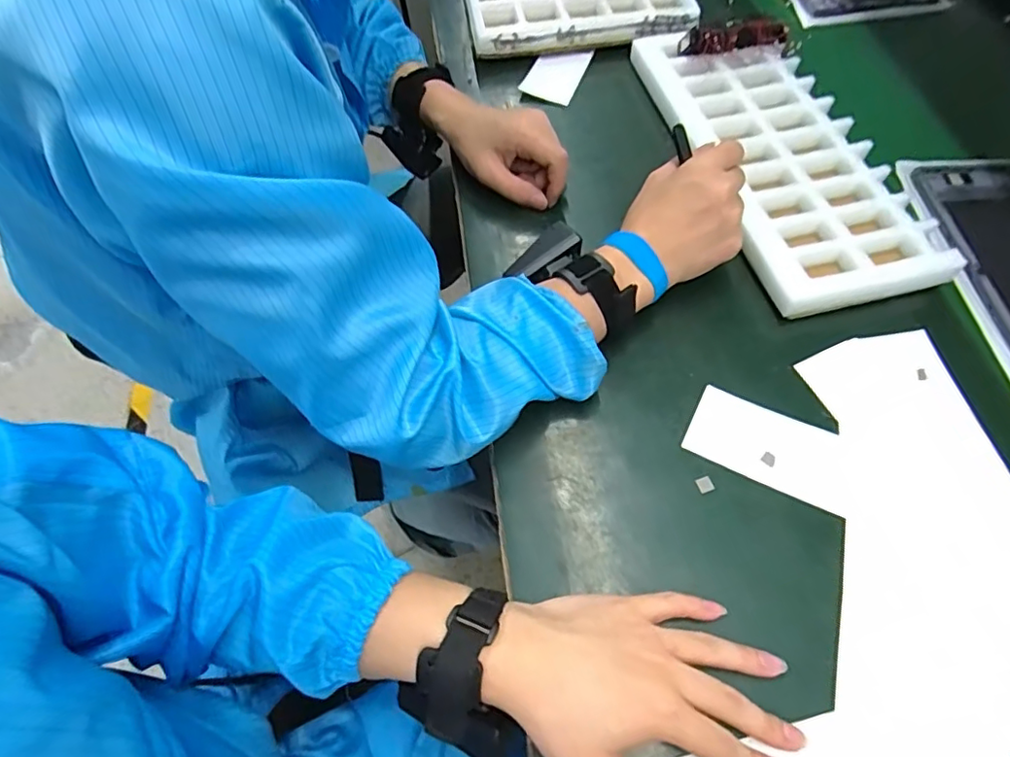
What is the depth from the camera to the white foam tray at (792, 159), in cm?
55.0
